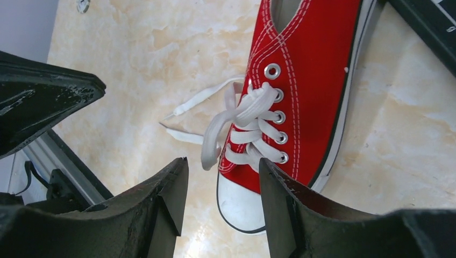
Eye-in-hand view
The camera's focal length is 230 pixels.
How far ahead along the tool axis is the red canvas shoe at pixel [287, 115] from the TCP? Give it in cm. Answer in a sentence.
Along where the gripper points, the separation between its tips and the red canvas shoe at pixel [287, 115] is 2.7 cm.
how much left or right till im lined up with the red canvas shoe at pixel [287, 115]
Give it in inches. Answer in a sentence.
Measured left/right from the fingertips, the red canvas shoe at pixel [287, 115] sits 1.7 in right.
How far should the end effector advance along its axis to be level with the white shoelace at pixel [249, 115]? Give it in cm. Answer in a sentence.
Looking down the gripper's axis, the fingertips are behind the white shoelace at pixel [249, 115] by 2.6 cm.
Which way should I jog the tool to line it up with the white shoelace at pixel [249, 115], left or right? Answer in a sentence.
Relative to the end effector, the white shoelace at pixel [249, 115] falls on the right.
